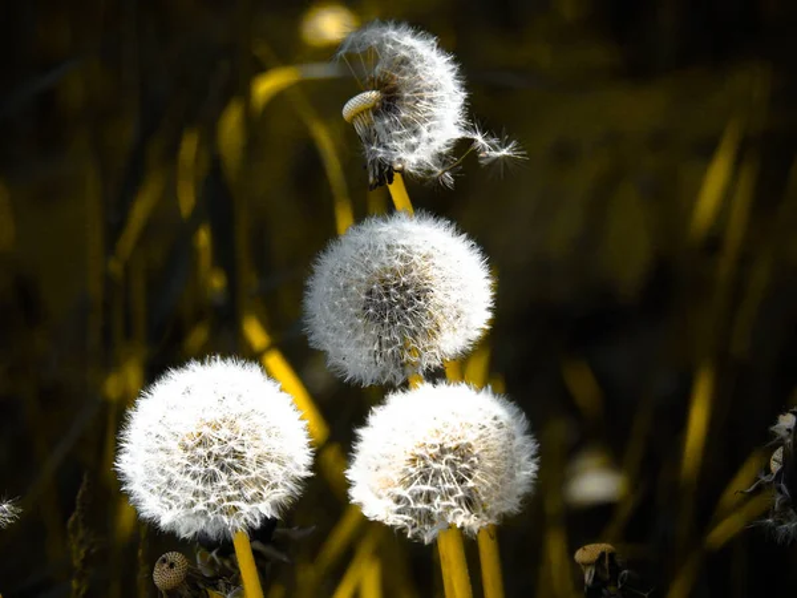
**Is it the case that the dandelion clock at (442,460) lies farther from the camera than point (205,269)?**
no

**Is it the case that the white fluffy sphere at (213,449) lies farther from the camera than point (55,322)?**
no

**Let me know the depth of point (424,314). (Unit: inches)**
14.3 inches.

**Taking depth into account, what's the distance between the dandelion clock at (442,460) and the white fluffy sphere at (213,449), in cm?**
My estimate is 5.3 centimetres.

